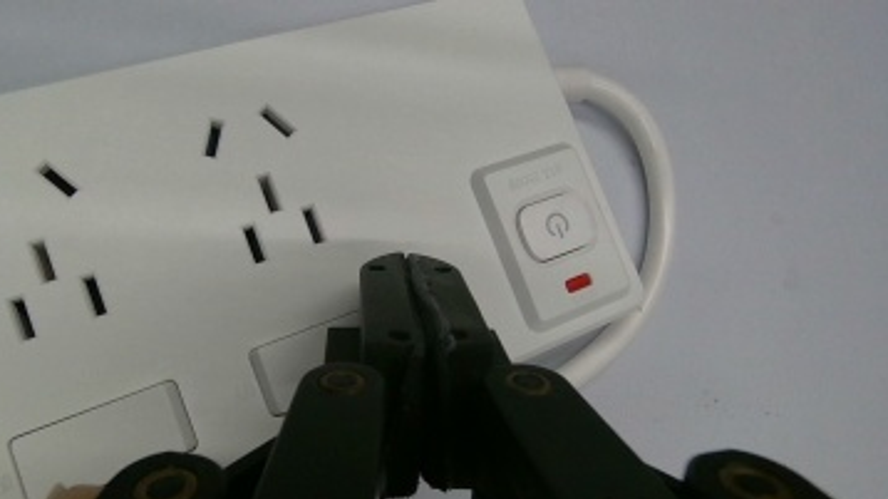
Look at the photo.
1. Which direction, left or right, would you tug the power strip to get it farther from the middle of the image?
left
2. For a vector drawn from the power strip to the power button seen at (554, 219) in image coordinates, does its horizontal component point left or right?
right
